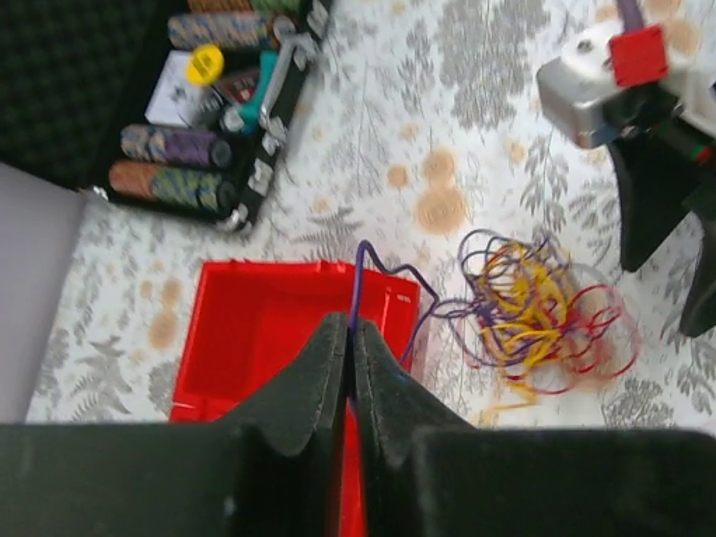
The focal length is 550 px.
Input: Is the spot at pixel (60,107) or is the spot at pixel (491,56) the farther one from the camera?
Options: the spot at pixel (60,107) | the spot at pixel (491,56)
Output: the spot at pixel (60,107)
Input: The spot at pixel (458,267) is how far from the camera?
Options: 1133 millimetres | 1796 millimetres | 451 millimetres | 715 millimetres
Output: 451 millimetres
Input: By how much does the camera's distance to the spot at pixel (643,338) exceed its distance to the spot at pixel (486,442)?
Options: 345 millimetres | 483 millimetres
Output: 345 millimetres
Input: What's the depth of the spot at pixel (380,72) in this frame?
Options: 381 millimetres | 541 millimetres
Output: 541 millimetres
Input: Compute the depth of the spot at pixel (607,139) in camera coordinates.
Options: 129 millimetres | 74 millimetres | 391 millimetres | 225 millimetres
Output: 225 millimetres
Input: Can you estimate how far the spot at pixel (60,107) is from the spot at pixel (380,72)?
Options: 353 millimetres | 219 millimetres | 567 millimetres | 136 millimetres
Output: 353 millimetres
